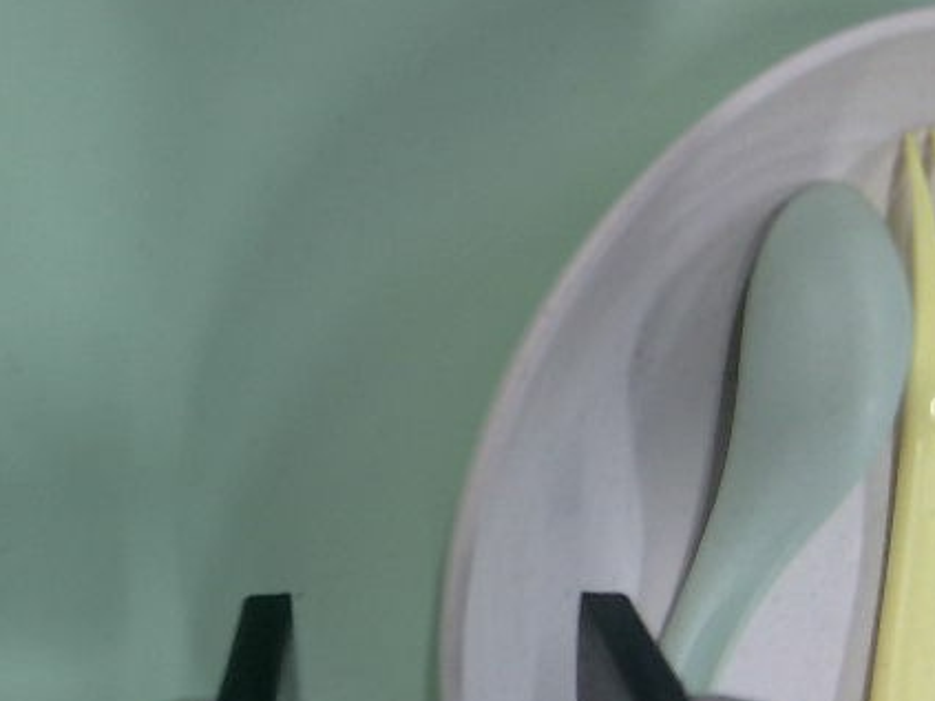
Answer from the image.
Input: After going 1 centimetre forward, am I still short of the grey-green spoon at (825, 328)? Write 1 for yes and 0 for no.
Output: 1
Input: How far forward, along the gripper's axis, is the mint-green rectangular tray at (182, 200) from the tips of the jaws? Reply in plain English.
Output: 0.9 centimetres along the approach axis.
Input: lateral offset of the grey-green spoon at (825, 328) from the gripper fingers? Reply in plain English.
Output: About 6.5 centimetres right.
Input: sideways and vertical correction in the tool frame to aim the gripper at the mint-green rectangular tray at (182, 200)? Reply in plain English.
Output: Aligning the claw with the mint-green rectangular tray at (182, 200) in gripper coordinates takes 3.9 centimetres left and 7.0 centimetres up.
